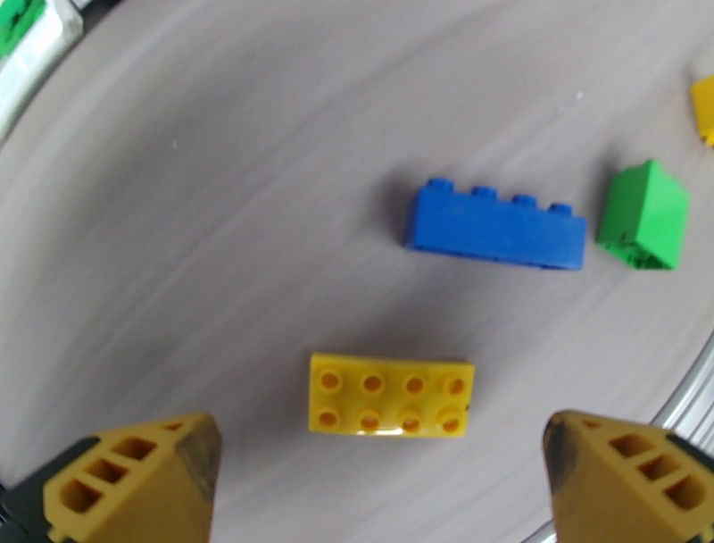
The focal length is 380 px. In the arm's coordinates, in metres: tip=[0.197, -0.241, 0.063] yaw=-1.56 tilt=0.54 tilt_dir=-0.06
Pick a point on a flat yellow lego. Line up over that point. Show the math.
Flat yellow lego: pixel (391, 406)
Spot straight below the gripper: (375, 395)
Offset right in the picture ~ 0.006 m
Offset up in the picture ~ -0.006 m
Picture right, in the arm's axes = (cos(yaw), sin(yaw)) = (cos(-1.56), sin(-1.56)) = (0.011, -1.000)
Picture up, in the arm's axes = (-sin(yaw), cos(yaw)) = (1.000, 0.011)
Move = offset right * picture right + offset up * picture up = 0.006 * (0.011, -1.000) + (-0.006) * (1.000, 0.011) = (-0.006, -0.006) m
New position = tip + move = (0.197, -0.241) + (-0.006, -0.006) = (0.191, -0.247) m
Distance to move = sqrt((-0.006)**2 + (-0.006)**2) = 0.008 m
Lined up already (within 0.02 m)? 0.008 < 0.02, so yes
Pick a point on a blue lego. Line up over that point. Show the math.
Blue lego: pixel (496, 237)
Spot straight below the gripper: (375, 395)
Offset right in the picture ~ 0.039 m
Offset up in the picture ~ 0.058 m
Picture right, in the arm's axes = (cos(yaw), sin(yaw)) = (cos(-1.56), sin(-1.56)) = (0.011, -1.000)
Picture up, in the arm's axes = (-sin(yaw), cos(yaw)) = (1.000, 0.011)
Move = offset right * picture right + offset up * picture up = 0.039 * (0.011, -1.000) + 0.058 * (1.000, 0.011) = (0.058, -0.038) m
New position = tip + move = (0.197, -0.241) + (0.058, -0.038) = (0.255, -0.279) m
Distance to move = sqrt(0.058**2 + (-0.038)**2) = 0.069 m
Lined up already (within 0.02 m)? 0.069 >= 0.02, so no
